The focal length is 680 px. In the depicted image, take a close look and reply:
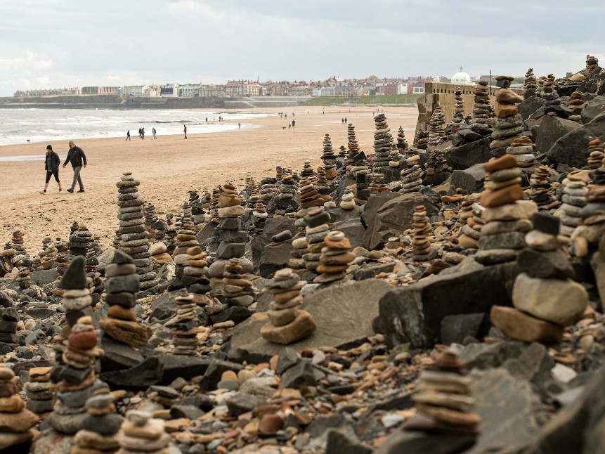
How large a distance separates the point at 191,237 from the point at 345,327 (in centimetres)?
552

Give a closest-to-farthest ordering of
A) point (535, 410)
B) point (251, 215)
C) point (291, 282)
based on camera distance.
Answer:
point (535, 410) < point (291, 282) < point (251, 215)

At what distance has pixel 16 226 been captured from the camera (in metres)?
25.2

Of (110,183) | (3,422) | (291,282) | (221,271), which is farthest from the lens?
(110,183)

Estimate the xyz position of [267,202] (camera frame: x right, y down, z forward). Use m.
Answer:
(-1.02, -0.70, 19.74)

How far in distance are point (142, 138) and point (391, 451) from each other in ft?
238

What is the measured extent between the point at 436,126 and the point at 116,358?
15753 mm

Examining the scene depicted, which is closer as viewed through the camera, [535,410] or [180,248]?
[535,410]

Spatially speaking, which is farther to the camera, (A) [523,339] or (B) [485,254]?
(B) [485,254]

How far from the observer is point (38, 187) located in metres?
35.2

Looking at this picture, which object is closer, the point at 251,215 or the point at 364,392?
the point at 364,392

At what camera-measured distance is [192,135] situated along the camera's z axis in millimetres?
77613

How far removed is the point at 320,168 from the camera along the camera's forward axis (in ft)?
62.2

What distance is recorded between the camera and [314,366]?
21.9 ft

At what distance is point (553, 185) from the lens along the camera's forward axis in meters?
11.5

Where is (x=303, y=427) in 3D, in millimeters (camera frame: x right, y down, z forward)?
(12, 1649, 5602)

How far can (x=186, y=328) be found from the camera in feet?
29.2

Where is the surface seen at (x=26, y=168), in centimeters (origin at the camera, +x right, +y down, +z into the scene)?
(-1833, -390, 4559)

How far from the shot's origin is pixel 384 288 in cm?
823

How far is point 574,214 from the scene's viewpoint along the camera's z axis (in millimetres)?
7602

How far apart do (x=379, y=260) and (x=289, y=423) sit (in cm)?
524

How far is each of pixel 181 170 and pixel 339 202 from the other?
2529 cm

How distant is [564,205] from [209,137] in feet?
222
